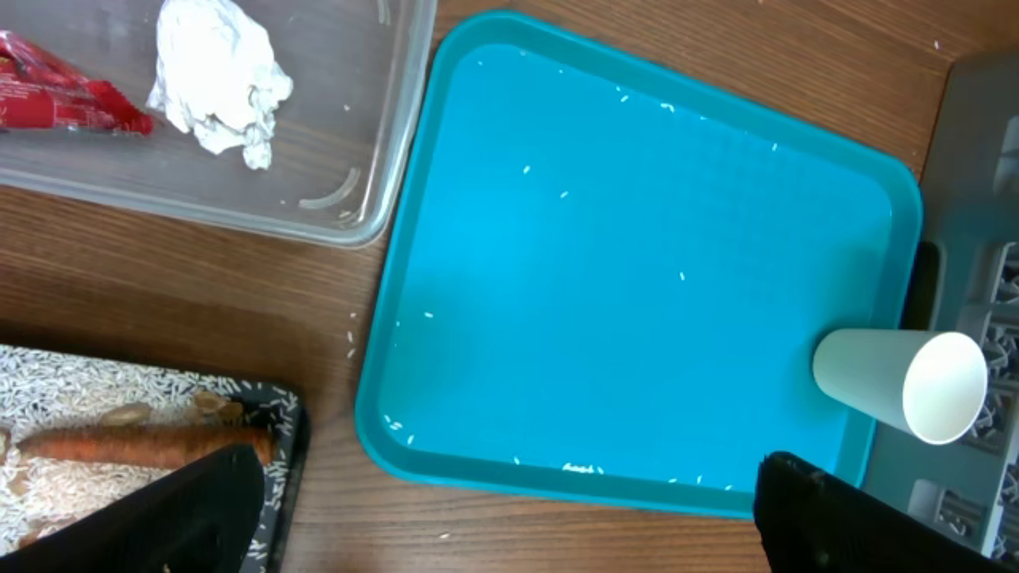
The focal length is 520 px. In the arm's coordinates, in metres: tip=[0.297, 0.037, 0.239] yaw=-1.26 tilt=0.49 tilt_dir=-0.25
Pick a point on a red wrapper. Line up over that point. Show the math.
Red wrapper: at (51, 97)
Spot straight below the gripper: (405, 321)
Gap right in the image ≈ -0.171 m
Gap up in the image ≈ 0.117 m
Image right, in the arm's axes = (cos(yaw), sin(yaw)) = (cos(-1.26), sin(-1.26)) = (0.306, -0.952)
Image up, in the arm's axes = (-sin(yaw), cos(yaw)) = (0.952, 0.306)
Move = gap right * image right + gap up * image up = -0.171 * (0.306, -0.952) + 0.117 * (0.952, 0.306) = (0.059, 0.199) m
Goal = tip + move = (0.297, 0.037) + (0.059, 0.199) = (0.356, 0.236) m
Length of the move = sqrt(0.059^2 + 0.199^2) = 0.208 m
Lined up before the move (within 0.02 m)? 0.208 >= 0.02, so no
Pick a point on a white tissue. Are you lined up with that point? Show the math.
White tissue: at (220, 88)
Spot straight below the gripper: (405, 321)
Gap right in the image ≈ -0.095 m
Gap up in the image ≈ 0.124 m
Image right, in the arm's axes = (cos(yaw), sin(yaw)) = (cos(-1.26), sin(-1.26)) = (0.306, -0.952)
Image up, in the arm's axes = (-sin(yaw), cos(yaw)) = (0.952, 0.306)
Move = gap right * image right + gap up * image up = -0.095 * (0.306, -0.952) + 0.124 * (0.952, 0.306) = (0.089, 0.128) m
Goal = tip + move = (0.297, 0.037) + (0.089, 0.128) = (0.386, 0.165) m
Length of the move = sqrt(0.089^2 + 0.128^2) = 0.156 m
Lined up (within 0.02 m)? 0.156 >= 0.02, so no
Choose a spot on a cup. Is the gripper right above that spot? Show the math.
Cup: at (908, 374)
Spot straight below the gripper: (405, 321)
Gap right in the image ≈ 0.316 m
Gap up in the image ≈ -0.033 m
Image right, in the arm's axes = (cos(yaw), sin(yaw)) = (cos(-1.26), sin(-1.26)) = (0.306, -0.952)
Image up, in the arm's axes = (-sin(yaw), cos(yaw)) = (0.952, 0.306)
Move = gap right * image right + gap up * image up = 0.316 * (0.306, -0.952) + (-0.033) * (0.952, 0.306) = (0.065, -0.311) m
Goal = tip + move = (0.297, 0.037) + (0.065, -0.311) = (0.362, -0.274) m
Length of the move = sqrt(0.065^2 + (-0.311)^2) = 0.318 m
Lined up (within 0.02 m)? 0.318 >= 0.02, so no
